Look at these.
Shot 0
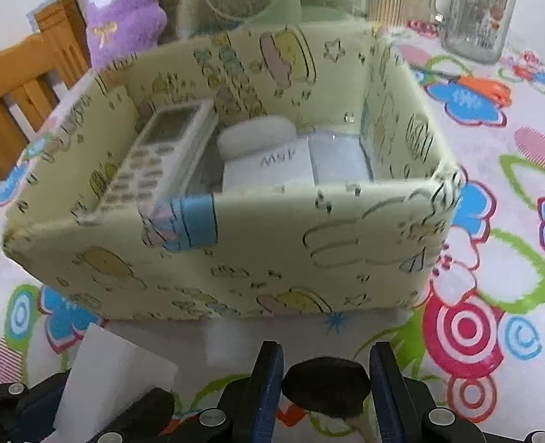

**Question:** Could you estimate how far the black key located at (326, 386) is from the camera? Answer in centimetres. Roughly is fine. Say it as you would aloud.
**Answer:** eleven centimetres

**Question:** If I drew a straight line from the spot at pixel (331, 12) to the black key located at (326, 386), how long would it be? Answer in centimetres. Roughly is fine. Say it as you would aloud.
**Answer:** forty-five centimetres

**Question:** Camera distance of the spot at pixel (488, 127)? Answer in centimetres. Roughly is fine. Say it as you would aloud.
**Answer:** twenty-six centimetres

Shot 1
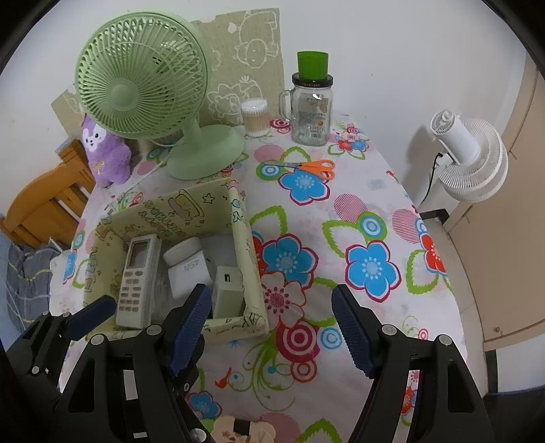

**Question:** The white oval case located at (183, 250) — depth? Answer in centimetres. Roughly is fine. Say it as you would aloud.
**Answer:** twenty-four centimetres

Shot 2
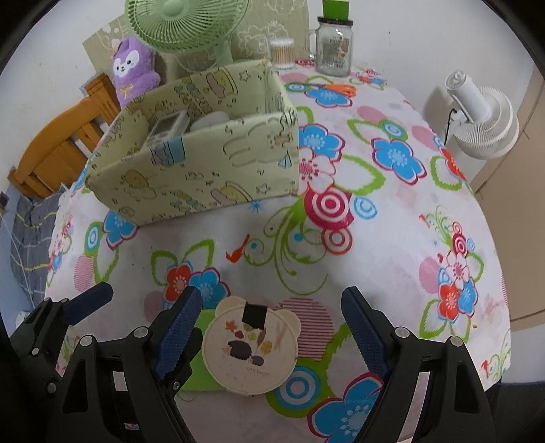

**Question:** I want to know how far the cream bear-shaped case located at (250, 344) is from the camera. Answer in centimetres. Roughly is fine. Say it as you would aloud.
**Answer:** fourteen centimetres

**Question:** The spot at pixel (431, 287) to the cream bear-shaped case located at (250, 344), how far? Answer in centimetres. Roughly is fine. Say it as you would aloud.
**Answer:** seventeen centimetres

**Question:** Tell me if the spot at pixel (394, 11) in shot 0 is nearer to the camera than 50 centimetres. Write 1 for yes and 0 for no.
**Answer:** 1

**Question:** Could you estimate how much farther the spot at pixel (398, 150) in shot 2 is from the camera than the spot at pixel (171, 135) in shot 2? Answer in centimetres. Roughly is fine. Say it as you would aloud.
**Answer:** three centimetres

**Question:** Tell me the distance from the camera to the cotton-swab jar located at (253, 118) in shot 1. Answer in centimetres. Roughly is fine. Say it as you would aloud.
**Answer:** thirty-eight centimetres

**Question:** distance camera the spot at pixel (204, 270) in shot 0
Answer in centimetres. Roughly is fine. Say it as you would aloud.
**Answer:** thirteen centimetres

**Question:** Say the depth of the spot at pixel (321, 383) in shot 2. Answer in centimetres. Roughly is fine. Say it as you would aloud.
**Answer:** fourteen centimetres

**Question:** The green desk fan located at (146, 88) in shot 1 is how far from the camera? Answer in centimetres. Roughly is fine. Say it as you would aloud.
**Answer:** seventeen centimetres

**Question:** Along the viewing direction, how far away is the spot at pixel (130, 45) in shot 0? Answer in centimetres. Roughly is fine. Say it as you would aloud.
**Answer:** forty centimetres

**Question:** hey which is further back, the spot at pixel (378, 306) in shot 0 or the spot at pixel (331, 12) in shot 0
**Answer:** the spot at pixel (331, 12) in shot 0

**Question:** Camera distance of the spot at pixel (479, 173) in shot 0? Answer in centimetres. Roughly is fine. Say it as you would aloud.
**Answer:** twenty-three centimetres

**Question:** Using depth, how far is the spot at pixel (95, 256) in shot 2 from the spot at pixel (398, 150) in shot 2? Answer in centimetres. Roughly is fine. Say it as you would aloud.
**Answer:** forty-three centimetres

